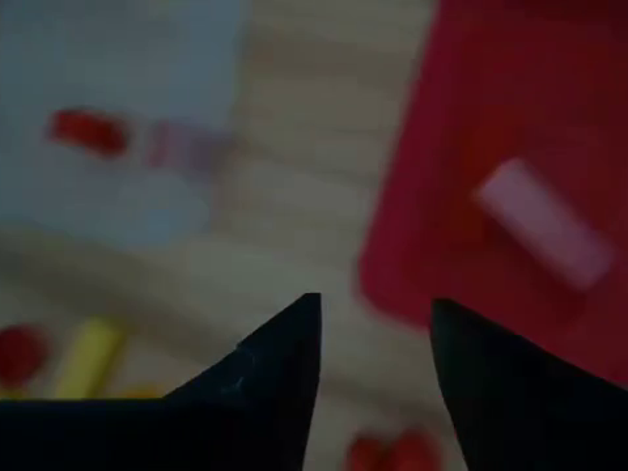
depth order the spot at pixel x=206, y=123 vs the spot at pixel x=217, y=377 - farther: The spot at pixel x=206, y=123
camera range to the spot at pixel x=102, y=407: 1.4 inches
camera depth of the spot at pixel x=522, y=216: 8.1 inches
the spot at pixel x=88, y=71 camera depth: 12.6 inches
